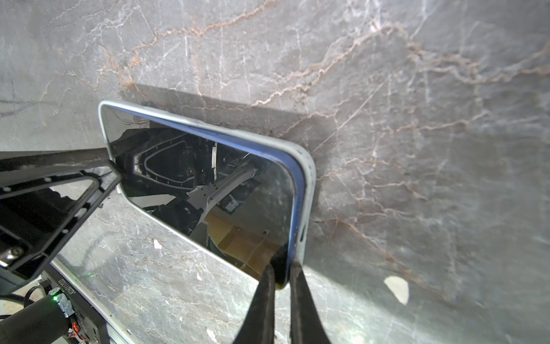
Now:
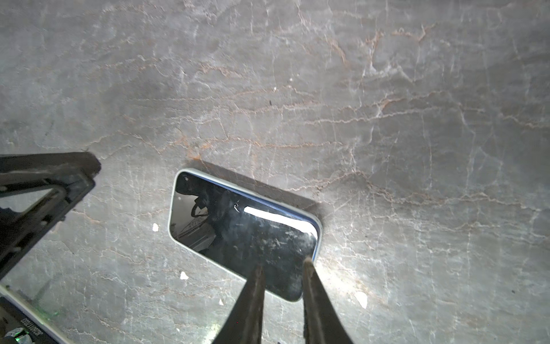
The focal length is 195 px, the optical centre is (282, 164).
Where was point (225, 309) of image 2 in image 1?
[205, 286]
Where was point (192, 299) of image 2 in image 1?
[171, 271]
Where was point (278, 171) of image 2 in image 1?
[232, 73]
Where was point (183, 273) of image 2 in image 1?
[155, 241]
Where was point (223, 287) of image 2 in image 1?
[197, 260]
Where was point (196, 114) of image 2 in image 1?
[113, 12]
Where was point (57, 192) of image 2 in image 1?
moved
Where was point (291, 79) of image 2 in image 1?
out of view
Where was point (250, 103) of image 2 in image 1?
out of view
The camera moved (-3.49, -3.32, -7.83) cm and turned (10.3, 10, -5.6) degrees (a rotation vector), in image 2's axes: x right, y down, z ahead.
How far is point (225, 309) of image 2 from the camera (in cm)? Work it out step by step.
In image 1: (205, 286)
Lens distortion: small, but non-square pixels can throw off triangulation
Estimated depth ≈ 19.7 cm
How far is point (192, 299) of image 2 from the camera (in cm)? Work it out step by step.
In image 1: (171, 271)
Lens distortion: small, but non-square pixels can throw off triangulation
Estimated depth ≈ 20.9 cm
